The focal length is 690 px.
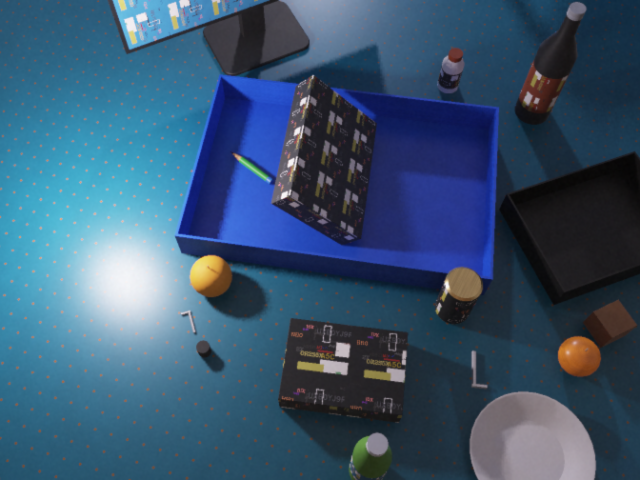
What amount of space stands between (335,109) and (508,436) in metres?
0.698

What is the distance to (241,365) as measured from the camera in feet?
4.145

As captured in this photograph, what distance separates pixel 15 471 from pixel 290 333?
52.8 cm

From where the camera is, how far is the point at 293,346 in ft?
4.008

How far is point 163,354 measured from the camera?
1.271 meters

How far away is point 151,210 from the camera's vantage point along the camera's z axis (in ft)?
4.639

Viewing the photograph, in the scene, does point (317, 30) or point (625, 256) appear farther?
point (317, 30)

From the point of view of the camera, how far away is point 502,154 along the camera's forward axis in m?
1.483

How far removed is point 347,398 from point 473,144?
0.639m

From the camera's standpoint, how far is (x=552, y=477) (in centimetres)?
117.4

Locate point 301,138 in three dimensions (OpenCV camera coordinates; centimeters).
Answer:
(-3.5, -19.1, 129.0)

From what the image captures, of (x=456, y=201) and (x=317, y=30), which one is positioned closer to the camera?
(x=456, y=201)

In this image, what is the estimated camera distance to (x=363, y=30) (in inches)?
64.84

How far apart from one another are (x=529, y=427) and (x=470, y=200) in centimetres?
46.6

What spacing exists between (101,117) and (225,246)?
1.542 feet

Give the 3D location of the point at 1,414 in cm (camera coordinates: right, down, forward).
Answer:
(-57.1, 31.3, 121.7)

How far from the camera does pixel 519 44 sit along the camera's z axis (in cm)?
162.8

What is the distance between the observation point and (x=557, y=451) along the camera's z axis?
1194 mm

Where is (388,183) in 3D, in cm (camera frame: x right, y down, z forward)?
(14.3, -11.9, 144.4)

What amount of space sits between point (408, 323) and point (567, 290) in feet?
0.970
